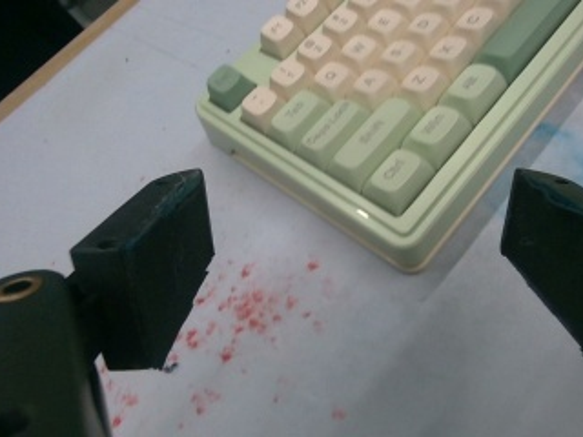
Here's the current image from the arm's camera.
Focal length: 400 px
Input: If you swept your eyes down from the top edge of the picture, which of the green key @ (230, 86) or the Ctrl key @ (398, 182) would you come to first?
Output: the green key
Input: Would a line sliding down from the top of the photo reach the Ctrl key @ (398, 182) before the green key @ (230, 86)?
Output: no
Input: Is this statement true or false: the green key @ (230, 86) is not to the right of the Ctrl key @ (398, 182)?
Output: true
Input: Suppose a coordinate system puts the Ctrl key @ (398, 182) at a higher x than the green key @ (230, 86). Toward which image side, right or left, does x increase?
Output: right
